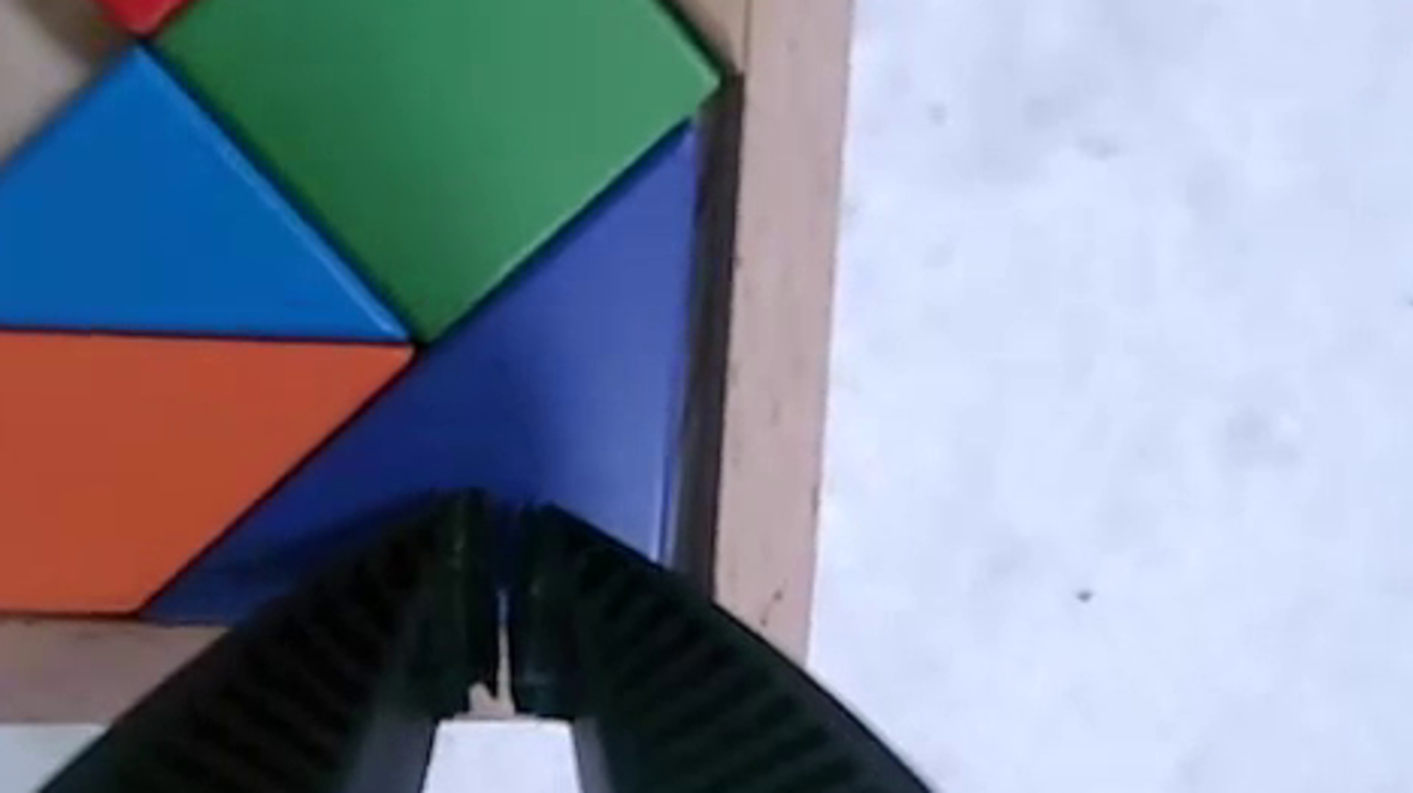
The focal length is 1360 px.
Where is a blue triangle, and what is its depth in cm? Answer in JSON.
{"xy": [125, 219], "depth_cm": 11.5}
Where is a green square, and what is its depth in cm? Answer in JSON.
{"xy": [437, 49], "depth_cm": 11.5}
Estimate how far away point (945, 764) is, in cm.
14.3
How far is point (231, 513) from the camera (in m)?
0.122
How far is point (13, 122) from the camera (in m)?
0.119
